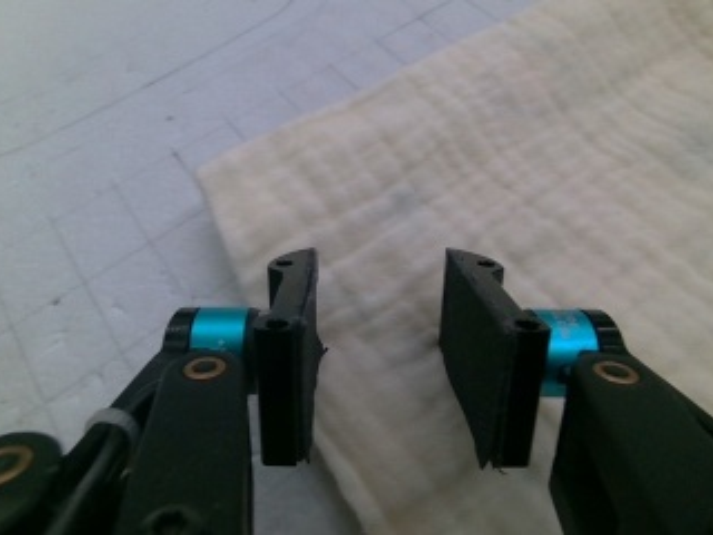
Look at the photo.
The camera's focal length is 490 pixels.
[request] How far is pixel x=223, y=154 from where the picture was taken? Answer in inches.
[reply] Pixel x=223, y=154 has a depth from the camera of 5.6 in.
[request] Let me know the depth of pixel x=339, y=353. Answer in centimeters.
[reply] Seen from the camera, pixel x=339, y=353 lies at a depth of 11.4 cm.
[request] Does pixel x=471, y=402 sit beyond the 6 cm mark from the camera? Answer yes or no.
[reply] yes
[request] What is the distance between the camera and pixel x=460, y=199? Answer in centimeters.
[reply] The depth of pixel x=460, y=199 is 13.5 cm.
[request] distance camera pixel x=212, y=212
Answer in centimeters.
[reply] Pixel x=212, y=212 appears at a camera distance of 13.3 cm.
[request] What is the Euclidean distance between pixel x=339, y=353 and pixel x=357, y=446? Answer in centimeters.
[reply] The estimated distance from pixel x=357, y=446 to pixel x=339, y=353 is 2.1 cm.
